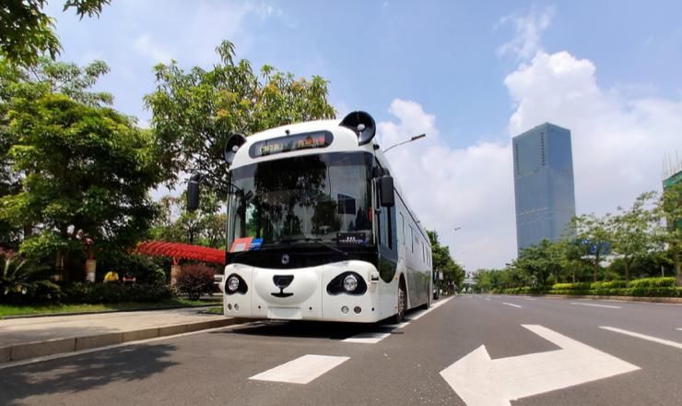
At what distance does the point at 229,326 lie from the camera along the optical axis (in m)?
9.54

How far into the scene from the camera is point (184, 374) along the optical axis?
13.9ft

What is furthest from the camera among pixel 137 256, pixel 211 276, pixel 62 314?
pixel 137 256

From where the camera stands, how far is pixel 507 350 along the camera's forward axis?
223 inches

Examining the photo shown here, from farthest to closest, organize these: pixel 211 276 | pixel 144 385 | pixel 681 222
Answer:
1. pixel 681 222
2. pixel 211 276
3. pixel 144 385

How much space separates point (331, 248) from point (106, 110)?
11900 millimetres

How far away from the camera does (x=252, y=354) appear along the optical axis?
17.4ft

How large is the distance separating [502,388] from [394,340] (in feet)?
10.2

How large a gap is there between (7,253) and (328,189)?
35.1ft

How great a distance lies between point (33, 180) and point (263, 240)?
10.1 meters

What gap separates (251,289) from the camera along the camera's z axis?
7.22m

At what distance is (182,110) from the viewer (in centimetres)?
1200

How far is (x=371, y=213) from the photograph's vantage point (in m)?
7.04

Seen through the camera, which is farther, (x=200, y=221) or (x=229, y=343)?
(x=200, y=221)

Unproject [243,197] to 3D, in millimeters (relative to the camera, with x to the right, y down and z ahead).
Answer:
(-1667, -87, 7703)

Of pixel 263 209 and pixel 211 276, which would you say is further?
pixel 211 276

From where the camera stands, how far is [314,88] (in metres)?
13.6

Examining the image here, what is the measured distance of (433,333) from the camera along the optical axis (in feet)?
25.1

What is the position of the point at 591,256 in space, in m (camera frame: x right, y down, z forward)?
(23.26, 5.01, 41.75)

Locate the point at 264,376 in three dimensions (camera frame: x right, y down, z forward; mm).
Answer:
(-702, 1576, 4098)

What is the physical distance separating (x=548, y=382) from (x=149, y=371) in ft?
12.1

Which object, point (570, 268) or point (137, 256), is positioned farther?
point (570, 268)

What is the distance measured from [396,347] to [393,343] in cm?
37
